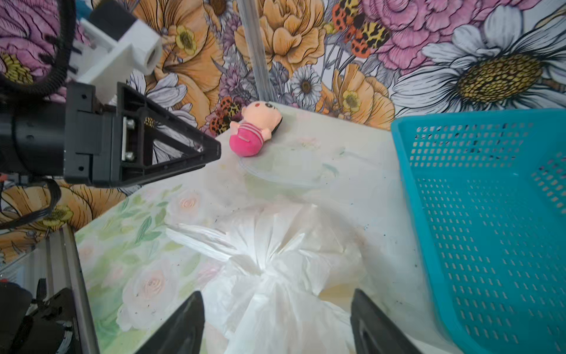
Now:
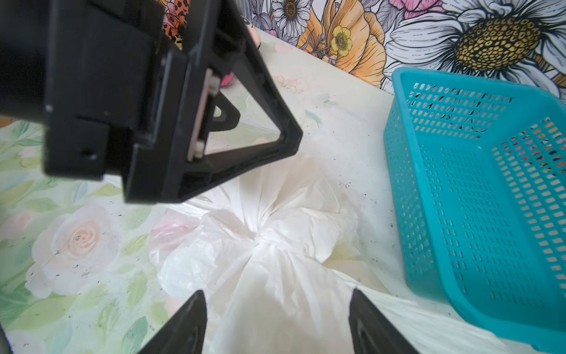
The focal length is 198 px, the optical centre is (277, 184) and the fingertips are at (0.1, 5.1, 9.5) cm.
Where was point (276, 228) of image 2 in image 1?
[276, 266]
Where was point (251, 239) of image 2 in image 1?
[258, 275]
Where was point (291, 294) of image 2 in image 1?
[284, 318]
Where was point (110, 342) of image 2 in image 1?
out of view
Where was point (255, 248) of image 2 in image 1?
[261, 282]
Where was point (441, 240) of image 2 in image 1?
[439, 274]
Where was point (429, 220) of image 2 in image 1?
[426, 255]
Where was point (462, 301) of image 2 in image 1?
[468, 341]
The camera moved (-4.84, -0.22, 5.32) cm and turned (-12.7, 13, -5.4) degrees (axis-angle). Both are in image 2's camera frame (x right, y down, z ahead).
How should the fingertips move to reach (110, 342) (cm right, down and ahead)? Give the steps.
Match in image 1: out of view, so can't triangulate
Estimated depth ≈ 21.0 cm
Right of the camera ≈ -17.8 cm
Down from the camera ≈ 15.6 cm
Offset = (right, down, depth) - fingertips = (-17.8, 15.6, 21.0) - (0.1, 5.1, 9.5) = (-17.9, 10.5, 11.5) cm
Would closing now pinch that exact spot? no
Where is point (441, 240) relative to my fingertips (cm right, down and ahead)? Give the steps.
Match in image 1: (439, 274)
Lens distortion: small
Corrected for the turn = (439, 274) rotated by (12.7, -13, 5.4) degrees = (362, 227)
Disparity in x = 362 - 441 = -79 px
Pixels from centre = 362 - 277 = 85 px
Depth = (focal length × move right - pixels from centre × move ahead) / disparity = (198 × (-4.84) - 85 × 5.32) / (-79) = (-958.32 - 452.2) / (-79) = -1410.52 / (-79) = 17.9 cm
Right of the camera ≈ 14.8 cm
Down from the camera ≈ 4.6 cm
Offset = (right, down, depth) - fingertips = (14.8, 4.6, 17.9) - (0.1, 5.1, 9.5) = (14.7, -0.5, 8.4) cm
Would closing now pinch that exact spot? no
